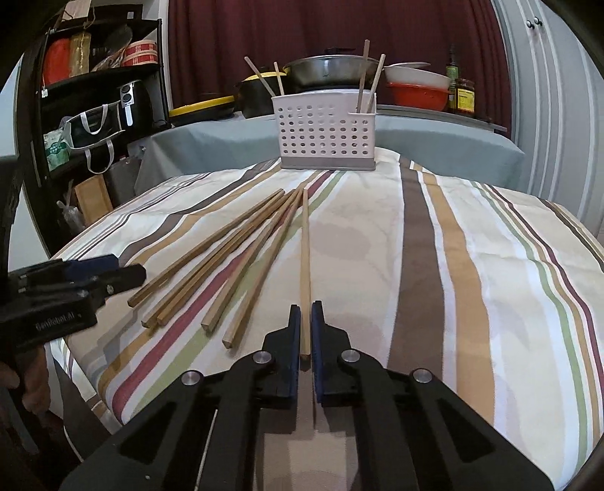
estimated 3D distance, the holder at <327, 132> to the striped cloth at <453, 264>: 31.6 cm
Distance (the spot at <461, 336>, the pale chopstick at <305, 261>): 12.3 cm
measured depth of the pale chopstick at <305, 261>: 17.7 cm
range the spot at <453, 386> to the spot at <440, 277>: 8.4 cm
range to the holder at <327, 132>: 36.5 cm
